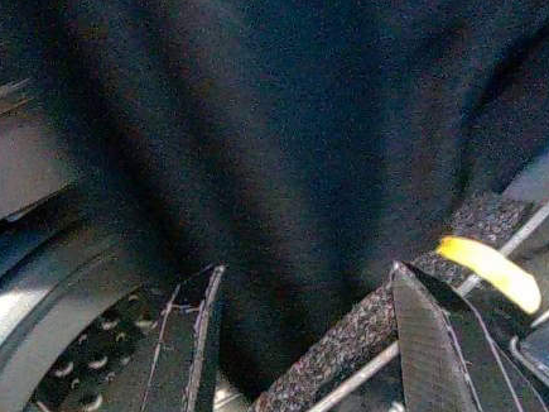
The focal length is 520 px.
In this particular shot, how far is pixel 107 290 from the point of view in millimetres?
437

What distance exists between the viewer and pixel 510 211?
138 mm

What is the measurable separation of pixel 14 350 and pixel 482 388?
38.5 cm

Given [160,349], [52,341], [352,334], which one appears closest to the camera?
[160,349]

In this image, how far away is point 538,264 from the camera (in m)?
0.126

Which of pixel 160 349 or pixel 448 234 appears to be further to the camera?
pixel 448 234

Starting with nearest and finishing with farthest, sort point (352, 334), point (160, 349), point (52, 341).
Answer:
point (160, 349) → point (352, 334) → point (52, 341)

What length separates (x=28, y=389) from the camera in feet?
1.272

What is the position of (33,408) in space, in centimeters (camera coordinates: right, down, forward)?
(-19.8, 16.7, 40.3)

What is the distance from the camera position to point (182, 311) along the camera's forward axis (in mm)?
87

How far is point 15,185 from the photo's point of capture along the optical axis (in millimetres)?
329

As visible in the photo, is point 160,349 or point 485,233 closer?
point 160,349

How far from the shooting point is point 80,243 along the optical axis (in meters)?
0.408

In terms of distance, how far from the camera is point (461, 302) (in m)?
0.091

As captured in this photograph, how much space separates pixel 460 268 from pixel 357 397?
42mm

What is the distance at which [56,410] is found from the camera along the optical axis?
1.419 feet

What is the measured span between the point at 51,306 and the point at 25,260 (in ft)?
0.140

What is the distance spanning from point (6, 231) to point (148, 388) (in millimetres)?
352

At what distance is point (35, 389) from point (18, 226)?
0.477 feet

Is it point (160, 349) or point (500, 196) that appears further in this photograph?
point (500, 196)

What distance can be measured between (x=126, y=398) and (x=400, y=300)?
60 mm

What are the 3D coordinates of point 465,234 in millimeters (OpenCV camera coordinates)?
(50, 7, 137)

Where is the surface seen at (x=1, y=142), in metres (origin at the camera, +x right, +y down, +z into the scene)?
(-0.173, -0.041, 0.313)
